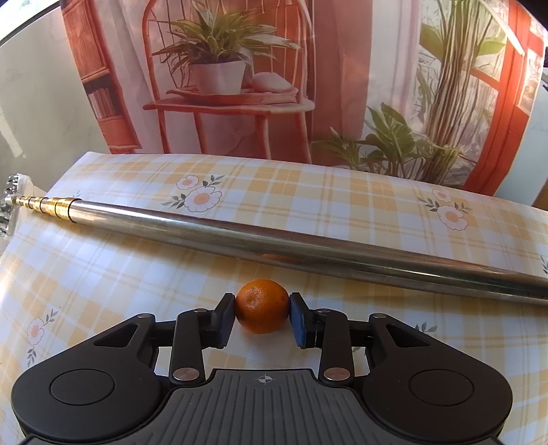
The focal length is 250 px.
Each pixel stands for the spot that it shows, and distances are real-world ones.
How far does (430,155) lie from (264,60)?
1.337ft

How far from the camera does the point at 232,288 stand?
190 millimetres

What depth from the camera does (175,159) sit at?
0.327 metres

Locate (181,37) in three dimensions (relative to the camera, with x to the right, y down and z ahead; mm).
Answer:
(-181, -454, 423)

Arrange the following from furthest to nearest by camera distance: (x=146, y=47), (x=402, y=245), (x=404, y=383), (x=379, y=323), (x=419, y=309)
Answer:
1. (x=146, y=47)
2. (x=402, y=245)
3. (x=419, y=309)
4. (x=379, y=323)
5. (x=404, y=383)

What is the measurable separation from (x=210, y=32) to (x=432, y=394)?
0.616 m

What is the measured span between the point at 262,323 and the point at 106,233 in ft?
0.680

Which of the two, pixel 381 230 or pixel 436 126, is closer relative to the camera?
pixel 381 230

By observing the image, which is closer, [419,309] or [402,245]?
[419,309]

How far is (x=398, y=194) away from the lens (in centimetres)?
24.3

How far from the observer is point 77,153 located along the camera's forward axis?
909 millimetres

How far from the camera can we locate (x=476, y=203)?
0.227 metres

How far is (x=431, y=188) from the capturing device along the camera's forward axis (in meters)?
0.251

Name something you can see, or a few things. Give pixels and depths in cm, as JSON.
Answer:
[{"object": "pole", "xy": [274, 246], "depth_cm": 18.3}, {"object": "printed backdrop", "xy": [274, 86], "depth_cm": 48.0}]

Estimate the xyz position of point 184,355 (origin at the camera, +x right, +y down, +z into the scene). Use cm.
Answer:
(-2.1, 3.2, 6.3)

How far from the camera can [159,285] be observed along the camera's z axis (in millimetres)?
196

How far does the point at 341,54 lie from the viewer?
1.250 feet

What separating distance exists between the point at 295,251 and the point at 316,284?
31 millimetres
